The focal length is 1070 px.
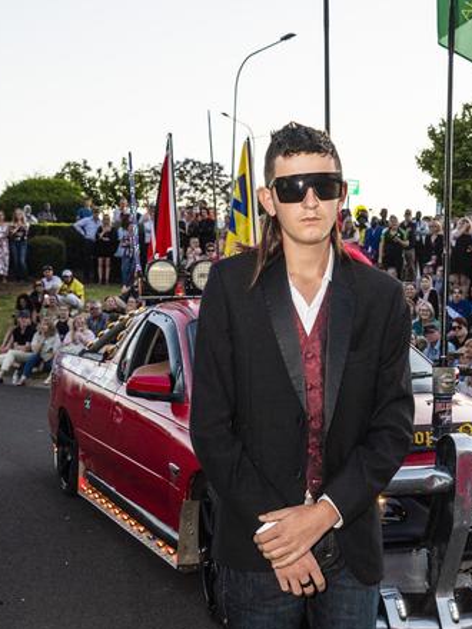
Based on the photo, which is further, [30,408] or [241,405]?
[30,408]

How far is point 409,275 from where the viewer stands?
67.9ft

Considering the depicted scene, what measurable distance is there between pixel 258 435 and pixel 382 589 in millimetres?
2228

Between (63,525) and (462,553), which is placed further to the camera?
(63,525)

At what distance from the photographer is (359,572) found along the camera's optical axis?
277 cm

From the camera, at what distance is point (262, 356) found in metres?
2.74

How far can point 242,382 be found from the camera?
275 centimetres

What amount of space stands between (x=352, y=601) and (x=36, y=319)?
1758 cm

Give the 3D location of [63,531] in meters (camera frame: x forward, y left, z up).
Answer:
(7.85, 1.24, -1.55)

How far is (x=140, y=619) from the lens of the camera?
5867 millimetres

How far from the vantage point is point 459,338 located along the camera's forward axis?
46.9 feet

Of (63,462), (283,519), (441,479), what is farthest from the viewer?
(63,462)

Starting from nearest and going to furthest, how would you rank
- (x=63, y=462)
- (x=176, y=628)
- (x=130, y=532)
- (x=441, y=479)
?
(x=441, y=479) → (x=176, y=628) → (x=130, y=532) → (x=63, y=462)

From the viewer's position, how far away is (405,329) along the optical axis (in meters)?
2.84

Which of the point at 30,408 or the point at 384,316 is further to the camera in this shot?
the point at 30,408

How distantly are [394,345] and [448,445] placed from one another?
6.53ft

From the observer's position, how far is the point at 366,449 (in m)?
2.76

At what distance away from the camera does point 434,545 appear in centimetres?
475

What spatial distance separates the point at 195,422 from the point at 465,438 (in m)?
2.22

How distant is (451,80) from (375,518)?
12.7 ft

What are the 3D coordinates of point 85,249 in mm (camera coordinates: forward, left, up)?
(32549, 4567, 1983)

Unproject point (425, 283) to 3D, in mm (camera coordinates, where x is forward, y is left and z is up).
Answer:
(17784, -3177, 515)

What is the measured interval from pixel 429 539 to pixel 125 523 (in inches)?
106
